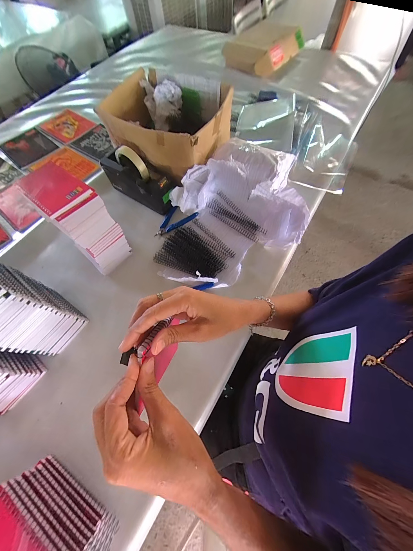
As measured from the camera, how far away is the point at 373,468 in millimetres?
139

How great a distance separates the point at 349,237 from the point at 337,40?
0.941 m

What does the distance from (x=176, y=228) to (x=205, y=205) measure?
110 mm

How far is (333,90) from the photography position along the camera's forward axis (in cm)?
71.7

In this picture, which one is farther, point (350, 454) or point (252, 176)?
point (252, 176)

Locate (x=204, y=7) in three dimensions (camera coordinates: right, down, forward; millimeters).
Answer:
(-12, -1729, 1279)

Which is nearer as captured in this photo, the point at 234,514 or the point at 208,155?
the point at 234,514

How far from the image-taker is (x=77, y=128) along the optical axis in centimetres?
70.3

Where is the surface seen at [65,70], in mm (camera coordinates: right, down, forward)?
(-766, -1114, 1078)

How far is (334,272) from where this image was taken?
1.239m

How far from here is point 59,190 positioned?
13.36 inches

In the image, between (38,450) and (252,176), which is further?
(252,176)

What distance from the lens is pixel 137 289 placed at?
1.500 feet

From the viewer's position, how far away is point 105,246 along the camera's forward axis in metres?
0.428

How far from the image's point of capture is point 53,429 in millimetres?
352

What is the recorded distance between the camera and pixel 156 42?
1.081 meters

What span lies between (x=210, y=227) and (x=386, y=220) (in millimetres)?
1397

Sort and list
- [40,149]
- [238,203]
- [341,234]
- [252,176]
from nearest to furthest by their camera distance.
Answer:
[252,176], [238,203], [40,149], [341,234]

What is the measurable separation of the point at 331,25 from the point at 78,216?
3.730 ft

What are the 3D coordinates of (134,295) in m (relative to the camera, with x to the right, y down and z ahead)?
(-0.163, 0.046, 0.450)

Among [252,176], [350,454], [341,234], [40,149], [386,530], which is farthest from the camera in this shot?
[341,234]

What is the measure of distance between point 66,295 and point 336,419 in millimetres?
530

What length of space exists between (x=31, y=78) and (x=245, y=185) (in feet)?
4.788
